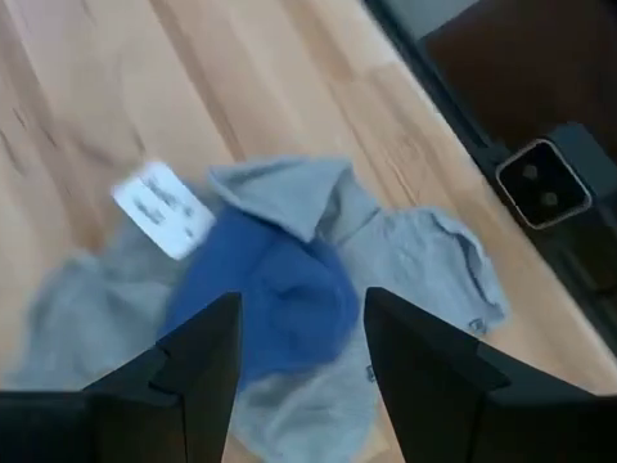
1. Okay, and how long is the white tag at (170, 214)?
It's about 53 mm long.
2. I'd like to know the width of the white tag at (170, 214).
I'd say 33 mm.
3. Compute the depth of the white tag at (170, 214) in camera coordinates.
That's 224 mm.
